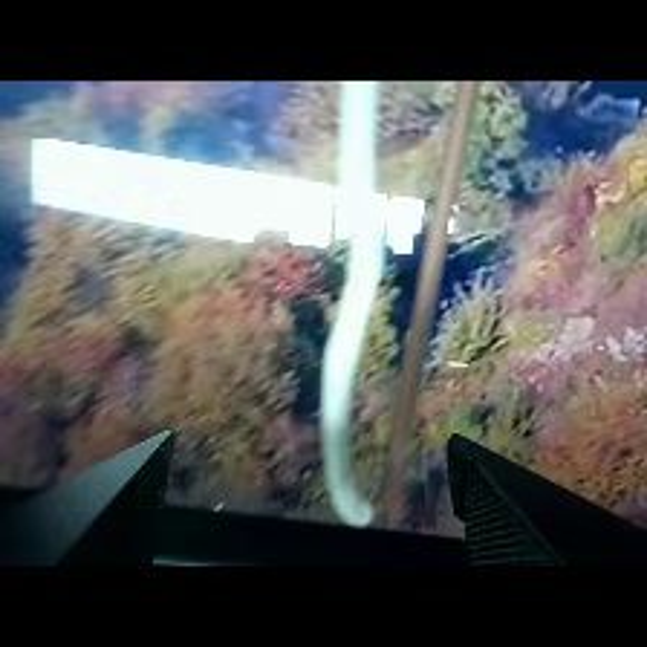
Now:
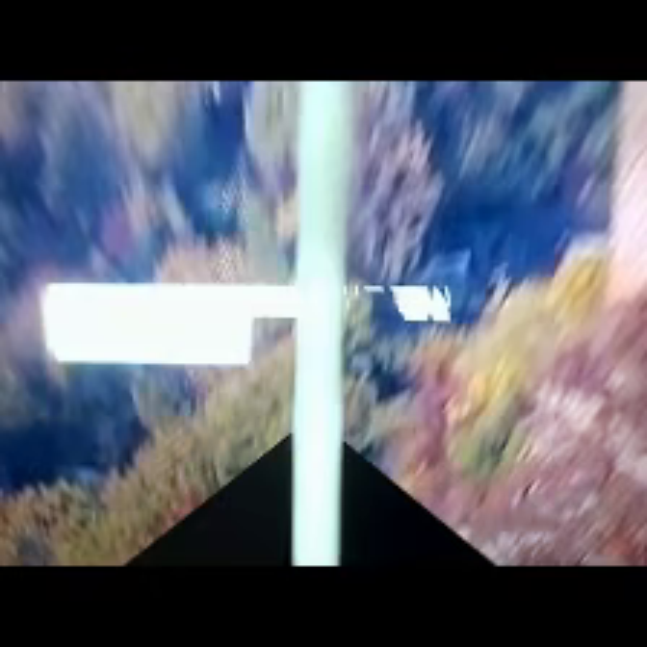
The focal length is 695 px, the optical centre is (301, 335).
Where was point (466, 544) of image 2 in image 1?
on the gripper
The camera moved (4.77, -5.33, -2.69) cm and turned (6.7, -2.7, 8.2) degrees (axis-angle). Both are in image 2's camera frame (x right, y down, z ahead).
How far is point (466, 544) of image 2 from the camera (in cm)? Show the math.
Same point in image 1: it moves with the camera, so can't triangulate
Depth by eye ≈ 11.6 cm
